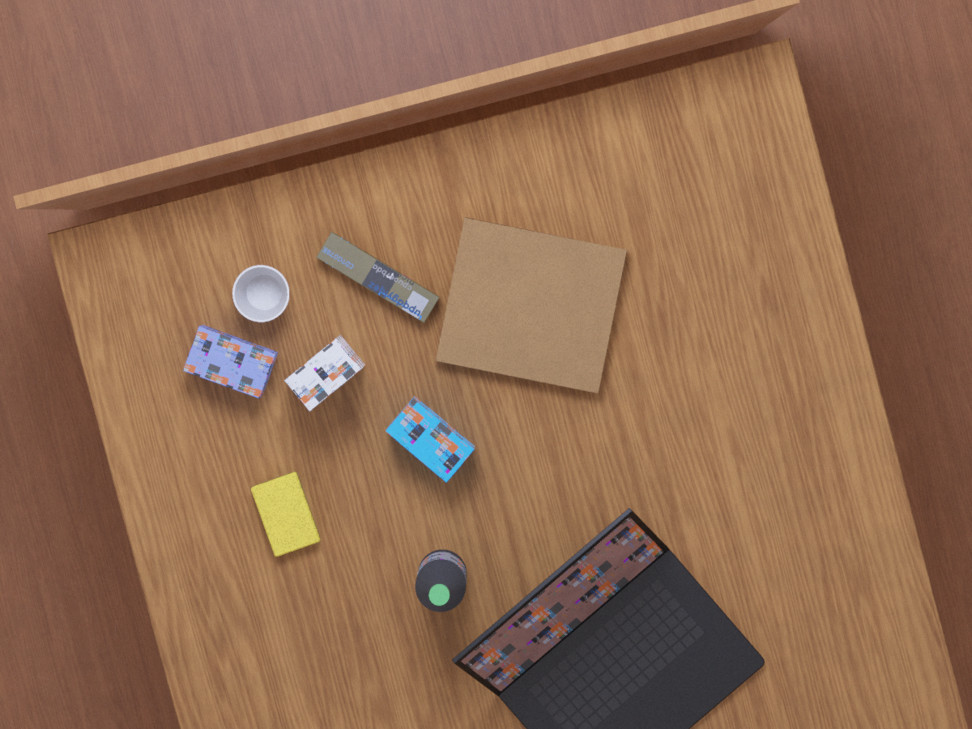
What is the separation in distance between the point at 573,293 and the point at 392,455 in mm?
377

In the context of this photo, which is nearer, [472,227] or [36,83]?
[472,227]

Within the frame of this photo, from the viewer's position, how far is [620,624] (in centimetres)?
531.1

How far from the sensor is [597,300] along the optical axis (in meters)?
5.270

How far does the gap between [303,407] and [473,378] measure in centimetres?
26.7

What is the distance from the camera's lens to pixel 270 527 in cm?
529.3

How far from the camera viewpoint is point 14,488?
6014 mm

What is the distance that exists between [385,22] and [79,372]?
0.811m

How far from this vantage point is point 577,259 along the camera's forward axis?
5.267m

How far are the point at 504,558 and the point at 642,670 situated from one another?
27.5cm

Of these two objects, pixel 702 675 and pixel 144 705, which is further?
pixel 144 705

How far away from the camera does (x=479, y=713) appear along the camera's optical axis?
17.487ft

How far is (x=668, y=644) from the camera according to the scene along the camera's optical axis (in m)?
5.311

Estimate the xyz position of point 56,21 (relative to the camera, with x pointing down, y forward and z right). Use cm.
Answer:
(-59.7, 597.8, -74.8)

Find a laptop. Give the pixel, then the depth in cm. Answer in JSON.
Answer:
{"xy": [614, 641], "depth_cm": 531.2}

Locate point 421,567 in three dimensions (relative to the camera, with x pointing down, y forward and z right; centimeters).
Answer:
(30.6, 518.2, -9.7)

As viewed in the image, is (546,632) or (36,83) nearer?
(546,632)

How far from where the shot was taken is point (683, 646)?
17.426 ft

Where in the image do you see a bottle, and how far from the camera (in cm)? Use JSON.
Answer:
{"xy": [441, 581], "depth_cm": 507.0}
